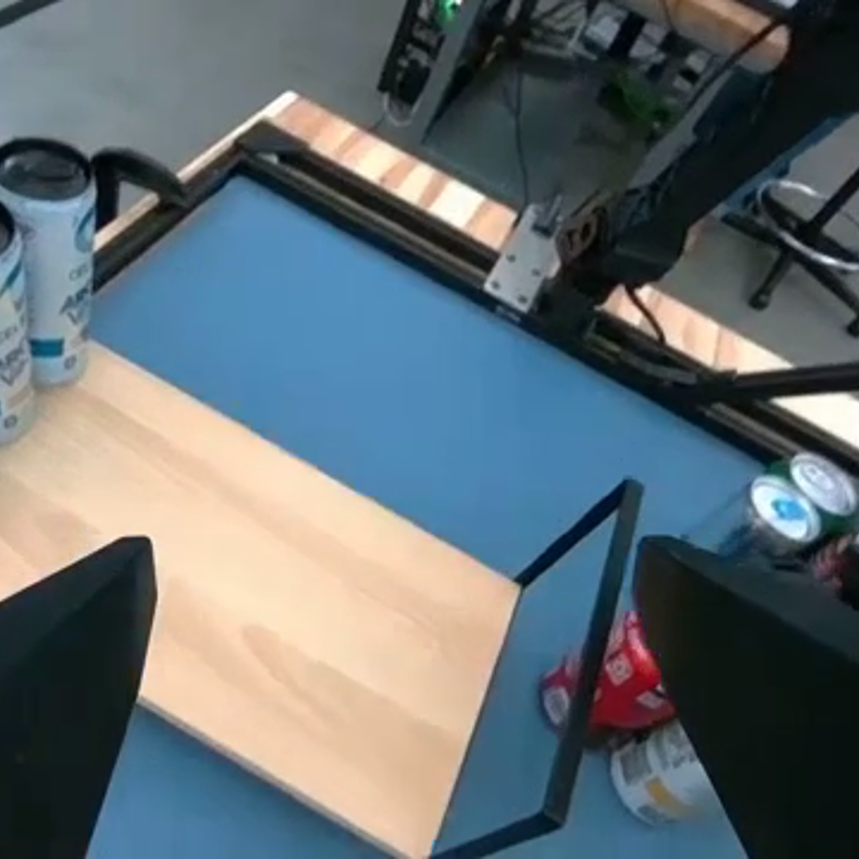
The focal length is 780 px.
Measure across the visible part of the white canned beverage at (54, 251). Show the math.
True span ≈ 15.6 cm
Endpoints: (32, 139), (79, 375)
Span in pixels = √((79 - 32)² + (375 - 139)²) = 241 px
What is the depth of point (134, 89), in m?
2.193
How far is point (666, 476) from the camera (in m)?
0.732
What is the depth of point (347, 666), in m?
0.469
